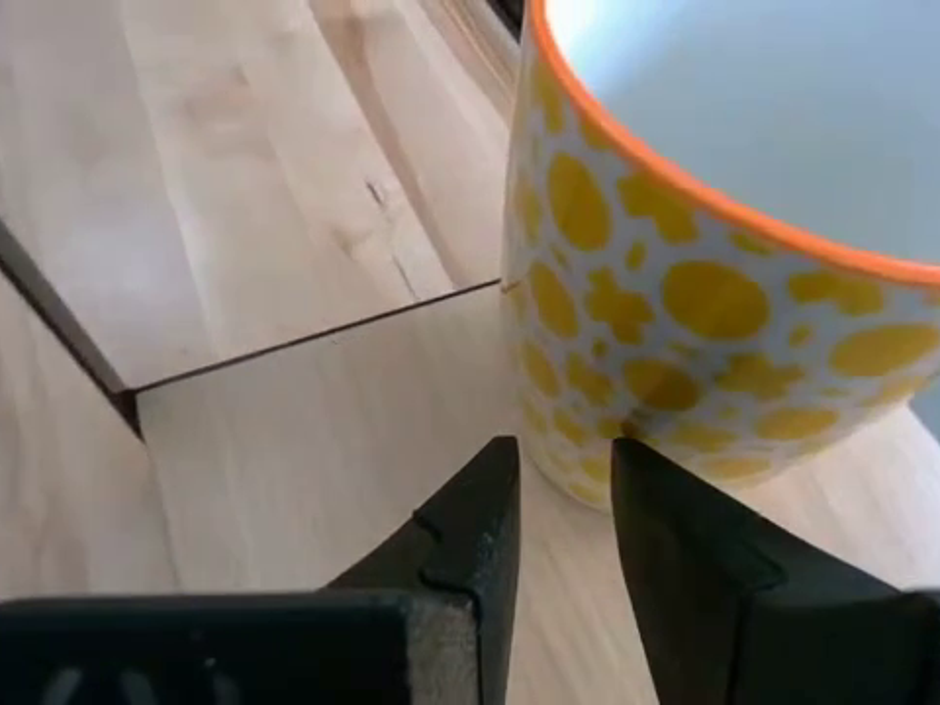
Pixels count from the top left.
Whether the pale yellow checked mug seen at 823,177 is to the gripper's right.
yes
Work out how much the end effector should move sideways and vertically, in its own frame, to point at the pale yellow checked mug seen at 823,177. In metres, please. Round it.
It's 0.05 metres right and 0.04 metres up in the gripper's frame.
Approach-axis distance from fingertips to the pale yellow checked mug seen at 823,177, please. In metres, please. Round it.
0.03 metres in the pointing direction.
